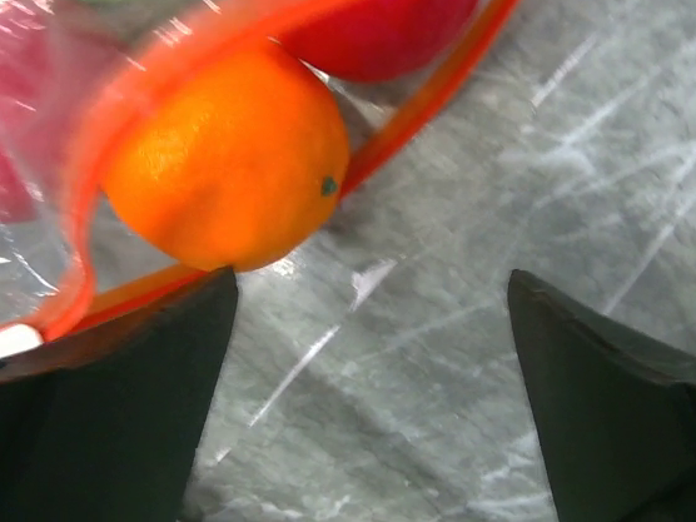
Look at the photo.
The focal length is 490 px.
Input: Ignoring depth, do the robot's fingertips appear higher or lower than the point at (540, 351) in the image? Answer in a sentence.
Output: In the image, the robot's fingertips appear higher than the point at (540, 351).
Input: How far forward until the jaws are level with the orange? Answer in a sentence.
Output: It's 16 millimeters.
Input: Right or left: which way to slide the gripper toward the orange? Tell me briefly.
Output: The orange? left.
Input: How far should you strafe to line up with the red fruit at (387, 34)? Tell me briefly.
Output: About 5 millimeters to the right, I think.
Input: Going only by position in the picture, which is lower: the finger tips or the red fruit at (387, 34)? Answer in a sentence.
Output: The finger tips are lower in the picture.
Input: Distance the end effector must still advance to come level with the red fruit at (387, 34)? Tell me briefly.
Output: 51 millimeters from the fingertips.
